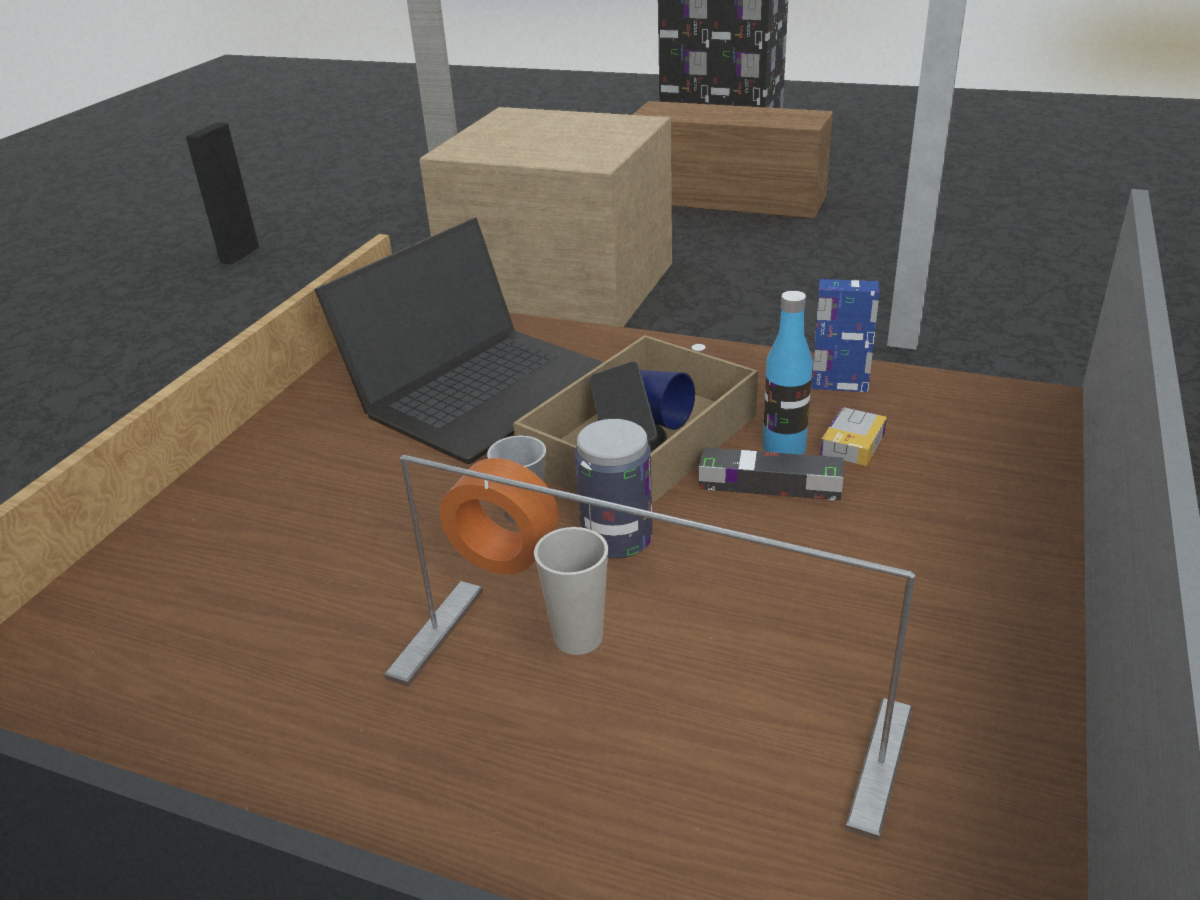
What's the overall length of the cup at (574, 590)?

Roughly 12.0 cm at its longest.

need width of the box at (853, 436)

Probably around 7.1 cm.

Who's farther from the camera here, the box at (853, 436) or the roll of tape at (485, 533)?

The box is the farther one.

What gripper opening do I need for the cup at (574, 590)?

5.7 cm wide.

